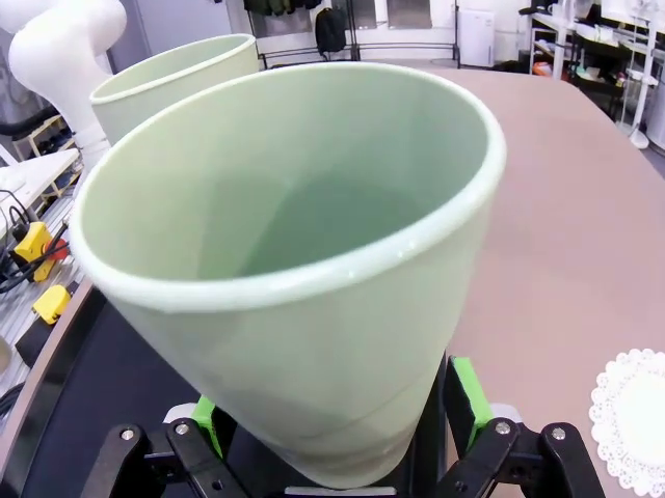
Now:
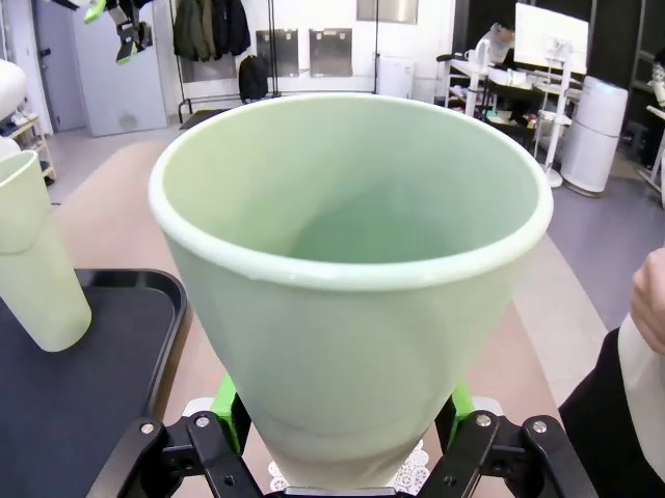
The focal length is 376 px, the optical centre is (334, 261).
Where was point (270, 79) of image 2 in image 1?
[348, 32]
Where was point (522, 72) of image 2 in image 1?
[608, 28]
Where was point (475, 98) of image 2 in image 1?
[563, 53]
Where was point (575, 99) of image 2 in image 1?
[660, 59]
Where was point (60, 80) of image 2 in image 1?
[125, 43]
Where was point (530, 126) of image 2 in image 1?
[619, 84]
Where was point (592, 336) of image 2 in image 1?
out of view
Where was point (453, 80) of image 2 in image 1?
[538, 34]
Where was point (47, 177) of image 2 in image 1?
hidden
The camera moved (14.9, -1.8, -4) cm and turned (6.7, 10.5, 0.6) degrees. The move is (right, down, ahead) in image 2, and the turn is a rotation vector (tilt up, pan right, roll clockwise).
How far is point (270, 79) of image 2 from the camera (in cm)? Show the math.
In image 1: (348, 32)
Lens distortion: too large to triangulate
Depth by eye ≈ 349.3 cm
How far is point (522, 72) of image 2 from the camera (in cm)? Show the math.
In image 1: (608, 28)
Lens distortion: too large to triangulate
Depth by eye ≈ 214.1 cm
